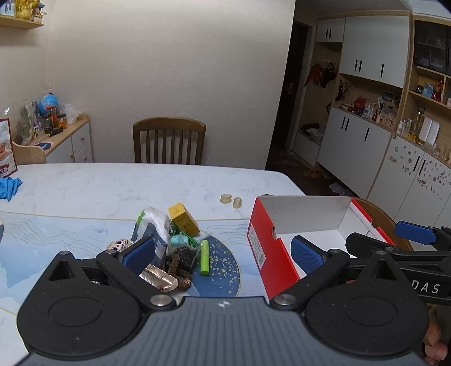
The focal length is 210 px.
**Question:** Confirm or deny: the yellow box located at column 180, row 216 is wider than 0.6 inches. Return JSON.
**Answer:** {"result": true}

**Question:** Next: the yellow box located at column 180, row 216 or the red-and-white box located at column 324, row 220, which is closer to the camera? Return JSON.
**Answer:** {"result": "yellow box"}

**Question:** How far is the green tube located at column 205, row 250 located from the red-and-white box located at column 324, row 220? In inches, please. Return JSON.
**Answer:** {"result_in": 12.6}

